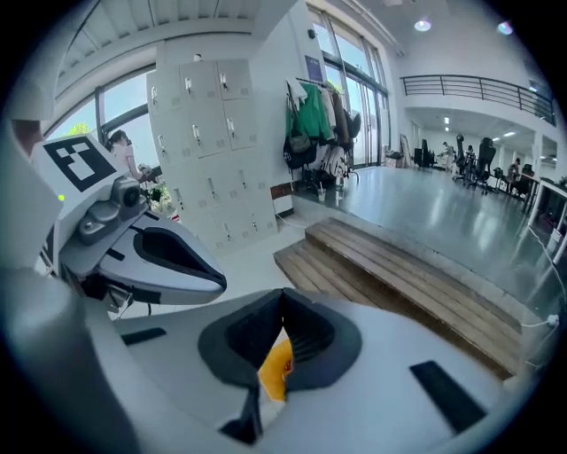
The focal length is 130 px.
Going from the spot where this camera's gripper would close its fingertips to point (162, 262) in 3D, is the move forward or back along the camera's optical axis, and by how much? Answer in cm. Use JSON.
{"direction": "back", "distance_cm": 2.4}

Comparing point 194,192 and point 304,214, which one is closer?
point 194,192

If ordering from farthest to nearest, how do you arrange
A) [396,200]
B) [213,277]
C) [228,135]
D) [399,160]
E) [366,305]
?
[399,160]
[396,200]
[228,135]
[366,305]
[213,277]

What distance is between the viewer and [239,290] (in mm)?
972

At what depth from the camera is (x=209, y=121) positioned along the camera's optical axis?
841 mm

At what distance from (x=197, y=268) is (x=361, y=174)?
10.598ft

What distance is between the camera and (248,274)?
1.11 meters

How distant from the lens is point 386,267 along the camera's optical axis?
26.59 inches

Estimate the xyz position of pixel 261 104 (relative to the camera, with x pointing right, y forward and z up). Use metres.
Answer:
(-0.258, 1.302, 1.488)

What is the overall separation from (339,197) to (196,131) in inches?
60.34

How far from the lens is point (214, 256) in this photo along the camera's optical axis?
1316mm

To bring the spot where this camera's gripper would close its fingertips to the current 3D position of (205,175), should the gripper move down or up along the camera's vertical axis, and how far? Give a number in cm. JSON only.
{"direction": "up", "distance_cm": 47.8}

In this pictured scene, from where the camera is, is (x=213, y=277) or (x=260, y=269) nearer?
(x=213, y=277)

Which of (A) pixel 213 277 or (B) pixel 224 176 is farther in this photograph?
(B) pixel 224 176

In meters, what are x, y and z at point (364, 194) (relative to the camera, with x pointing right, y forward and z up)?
(1.018, 1.491, 0.379)

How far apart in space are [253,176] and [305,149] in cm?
71.3

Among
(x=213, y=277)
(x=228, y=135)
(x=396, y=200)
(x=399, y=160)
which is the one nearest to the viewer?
(x=213, y=277)

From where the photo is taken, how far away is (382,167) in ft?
11.10

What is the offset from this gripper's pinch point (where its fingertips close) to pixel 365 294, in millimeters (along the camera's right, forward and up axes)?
(492, 552, -356)

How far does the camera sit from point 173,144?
0.78m

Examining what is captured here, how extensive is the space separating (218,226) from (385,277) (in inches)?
54.55

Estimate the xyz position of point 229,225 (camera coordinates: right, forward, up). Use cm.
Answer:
(-53.1, 128.9, -0.6)

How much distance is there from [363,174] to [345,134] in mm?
1399

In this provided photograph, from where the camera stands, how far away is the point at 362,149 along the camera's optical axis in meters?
2.92

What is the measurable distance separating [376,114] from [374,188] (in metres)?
3.20

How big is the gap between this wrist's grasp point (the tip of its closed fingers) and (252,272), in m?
1.11

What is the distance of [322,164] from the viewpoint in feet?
6.26
